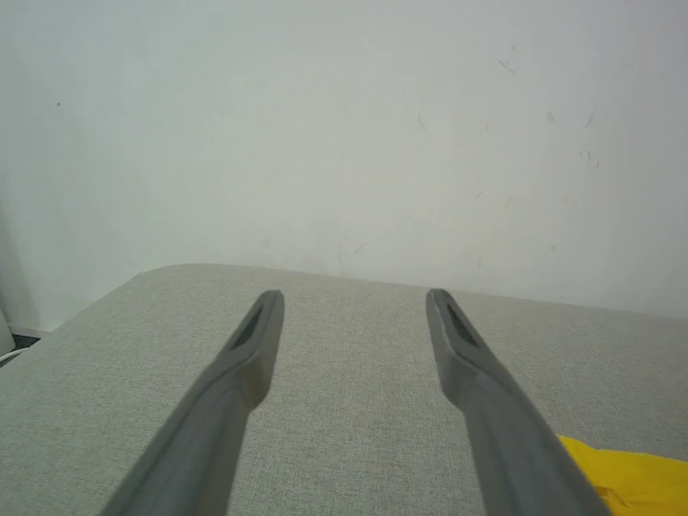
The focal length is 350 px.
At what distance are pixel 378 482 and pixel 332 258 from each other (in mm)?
481

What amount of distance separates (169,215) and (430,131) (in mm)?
518

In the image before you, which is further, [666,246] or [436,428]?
[666,246]

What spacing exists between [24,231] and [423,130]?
0.86 m

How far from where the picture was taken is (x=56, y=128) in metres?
0.68

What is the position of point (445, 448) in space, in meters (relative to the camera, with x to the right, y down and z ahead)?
(0.074, 0.139, 0.256)

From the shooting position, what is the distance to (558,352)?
362mm

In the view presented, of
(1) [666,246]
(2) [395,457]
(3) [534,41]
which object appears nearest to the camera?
(2) [395,457]

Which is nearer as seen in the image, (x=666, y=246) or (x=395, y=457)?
(x=395, y=457)

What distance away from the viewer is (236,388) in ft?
0.24

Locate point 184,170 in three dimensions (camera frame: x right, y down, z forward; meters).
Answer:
(-0.294, -0.163, 0.667)

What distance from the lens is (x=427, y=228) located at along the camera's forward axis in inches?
25.03

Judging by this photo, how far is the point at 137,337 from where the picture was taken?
0.39 metres

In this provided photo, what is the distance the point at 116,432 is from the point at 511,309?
0.43 meters

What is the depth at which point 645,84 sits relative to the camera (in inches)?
19.27

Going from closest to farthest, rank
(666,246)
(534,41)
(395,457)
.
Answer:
1. (395,457)
2. (534,41)
3. (666,246)

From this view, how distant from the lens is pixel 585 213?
0.58 meters

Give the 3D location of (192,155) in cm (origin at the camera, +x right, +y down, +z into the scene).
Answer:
(-27.4, -18.7, 65.2)

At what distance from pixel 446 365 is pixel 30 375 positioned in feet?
1.36

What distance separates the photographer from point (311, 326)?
15.71 inches

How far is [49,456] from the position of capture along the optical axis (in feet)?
0.84

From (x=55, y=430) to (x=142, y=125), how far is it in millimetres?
541

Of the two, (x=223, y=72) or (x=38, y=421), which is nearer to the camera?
(x=38, y=421)
